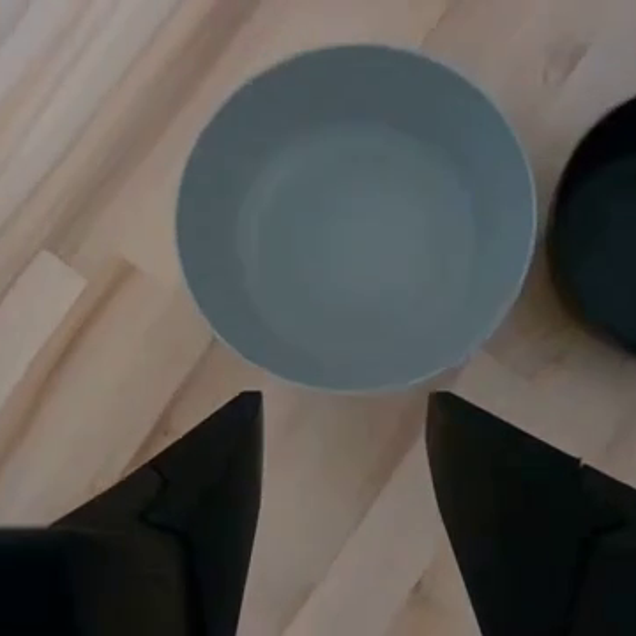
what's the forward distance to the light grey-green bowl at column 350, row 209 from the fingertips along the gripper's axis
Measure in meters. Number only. 0.251
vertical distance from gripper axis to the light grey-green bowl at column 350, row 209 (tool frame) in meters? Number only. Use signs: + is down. -0.003
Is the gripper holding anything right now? No, its jaws are open with nothing between them.
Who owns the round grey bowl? Can't tell from the photo.
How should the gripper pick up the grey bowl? Pinch its rim gently, keeping it level.
